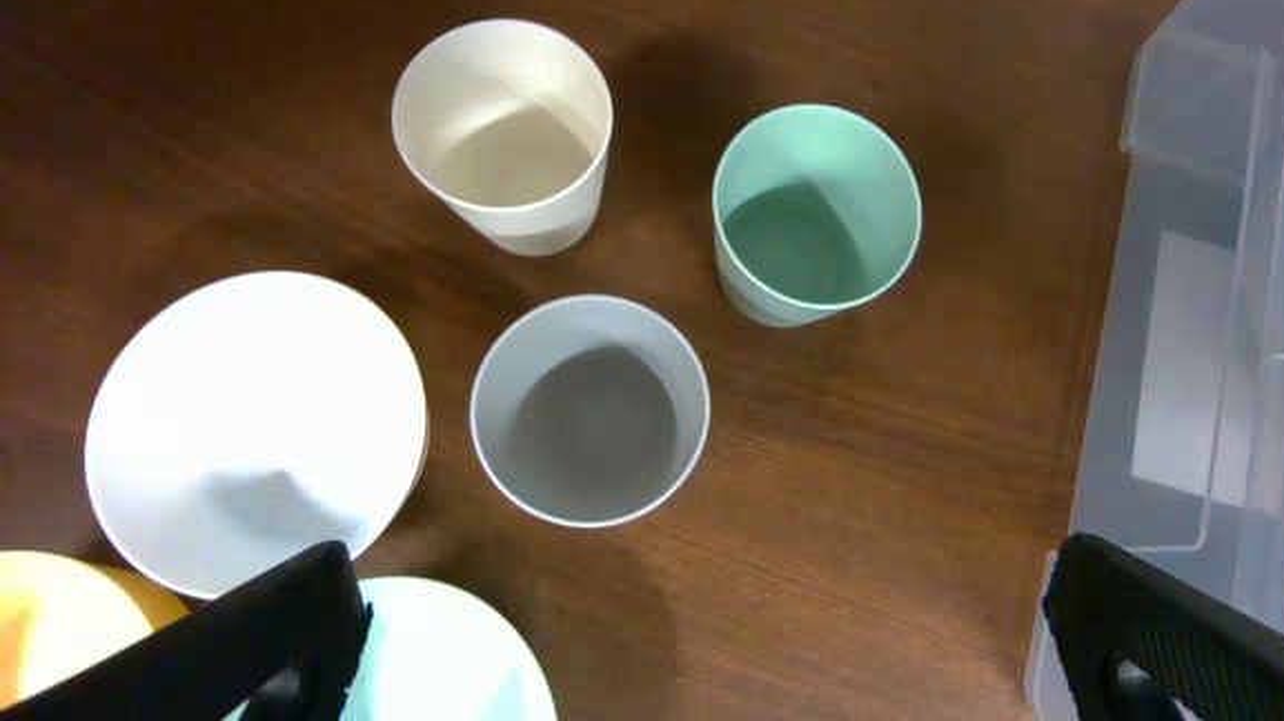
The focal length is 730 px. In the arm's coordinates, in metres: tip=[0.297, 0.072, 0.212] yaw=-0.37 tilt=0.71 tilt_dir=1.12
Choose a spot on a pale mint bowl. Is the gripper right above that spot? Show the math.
Pale mint bowl: at (446, 666)
Spot straight below the gripper: (675, 528)
Offset right in the image ≈ -0.092 m
Offset up in the image ≈ -0.055 m
Image right, in the arm's axes = (cos(yaw), sin(yaw)) = (cos(-0.37), sin(-0.37)) = (0.932, -0.362)
Image up, in the arm's axes = (-sin(yaw), cos(yaw)) = (0.362, 0.932)
Move = offset right · image right + offset up · image up = -0.092 · (0.932, -0.362) + (-0.055) · (0.362, 0.932) = (-0.106, -0.018) m
New position = tip + move = (0.297, 0.072) + (-0.106, -0.018) = (0.191, 0.054) m
Distance to move = √((-0.106)² + (-0.018)²) = 0.108 m
Lined up (within 0.02 m)? 0.108 ≥ 0.02, so no
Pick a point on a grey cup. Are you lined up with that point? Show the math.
Grey cup: at (593, 410)
Spot straight below the gripper: (675, 528)
Offset right in the image ≈ -0.037 m
Offset up in the image ≈ 0.050 m
Image right, in the arm's axes = (cos(yaw), sin(yaw)) = (cos(-0.37), sin(-0.37)) = (0.932, -0.362)
Image up, in the arm's axes = (-sin(yaw), cos(yaw)) = (0.362, 0.932)
Move = offset right · image right + offset up · image up = -0.037 · (0.932, -0.362) + 0.050 · (0.362, 0.932) = (-0.016, 0.060) m
New position = tip + move = (0.297, 0.072) + (-0.016, 0.060) = (0.281, 0.132) m
Distance to move = √((-0.016)² + 0.060²) = 0.062 m
Lined up (within 0.02 m)? 0.062 ≥ 0.02, so no
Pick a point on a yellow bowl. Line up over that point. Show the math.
Yellow bowl: at (54, 621)
Spot straight below the gripper: (675, 528)
Offset right in the image ≈ -0.238 m
Offset up in the image ≈ -0.036 m
Image right, in the arm's axes = (cos(yaw), sin(yaw)) = (cos(-0.37), sin(-0.37)) = (0.932, -0.362)
Image up, in the arm's axes = (-sin(yaw), cos(yaw)) = (0.362, 0.932)
Move = offset right · image right + offset up · image up = -0.238 · (0.932, -0.362) + (-0.036) · (0.362, 0.932) = (-0.235, 0.053) m
New position = tip + move = (0.297, 0.072) + (-0.235, 0.053) = (0.062, 0.125) m
Distance to move = √((-0.235)² + 0.053²) = 0.241 m
Lined up already (within 0.02 m)? 0.241 ≥ 0.02, so no
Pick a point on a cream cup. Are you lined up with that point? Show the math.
Cream cup: at (501, 132)
Spot straight below the gripper: (675, 528)
Offset right in the image ≈ -0.080 m
Offset up in the image ≈ 0.167 m
Image right, in the arm's axes = (cos(yaw), sin(yaw)) = (cos(-0.37), sin(-0.37)) = (0.932, -0.362)
Image up, in the arm's axes = (-sin(yaw), cos(yaw)) = (0.362, 0.932)
Move = offset right · image right + offset up · image up = -0.080 · (0.932, -0.362) + 0.167 · (0.362, 0.932) = (-0.014, 0.185) m
New position = tip + move = (0.297, 0.072) + (-0.014, 0.185) = (0.283, 0.257) m
Distance to move = √((-0.014)² + 0.185²) = 0.186 m
Lined up (within 0.02 m)? 0.186 ≥ 0.02, so no
